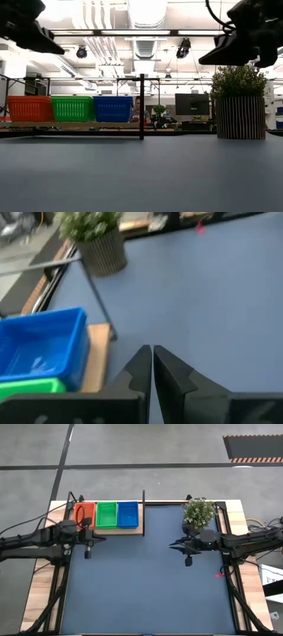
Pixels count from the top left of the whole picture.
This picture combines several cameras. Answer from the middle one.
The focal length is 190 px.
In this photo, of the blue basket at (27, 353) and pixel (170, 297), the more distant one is pixel (170, 297).
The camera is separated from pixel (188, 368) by 75 mm.
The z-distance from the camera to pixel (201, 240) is 613 mm.
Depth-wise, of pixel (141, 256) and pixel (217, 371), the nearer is pixel (217, 371).
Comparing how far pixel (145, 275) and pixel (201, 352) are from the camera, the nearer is pixel (201, 352).
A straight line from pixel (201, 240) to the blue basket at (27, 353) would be 575 mm long.
